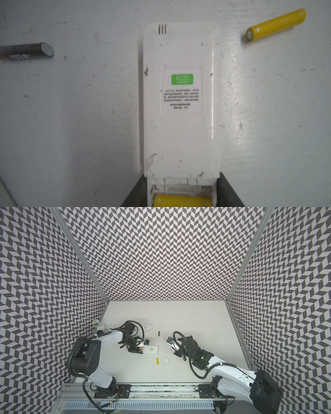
How far away from the viewer does the remote control near 180,125 sit? Answer in centimetres. Answer: Approximately 8.2cm.
Any idea how far the remote control near 180,125 is from point 66,140? Answer in centimetres. Answer: Approximately 10.0cm.
Point 223,47 is how far from point 154,127? Answer in centimetres. Answer: Approximately 8.3cm.
I'd like the distance from the camera to point 153,192. Answer in centimetres. Answer: Approximately 8.5cm.
How far does the camera sit from point 66,140? Answer in centimetres. Answer: Approximately 9.9cm.
Where along the depth axis is point 173,33, counting from the camera? Answer in centimetres. Answer: Approximately 8.1cm.
I want to know how far point 154,127 is from the camera. Answer in centimetres. Answer: Approximately 8.3cm.
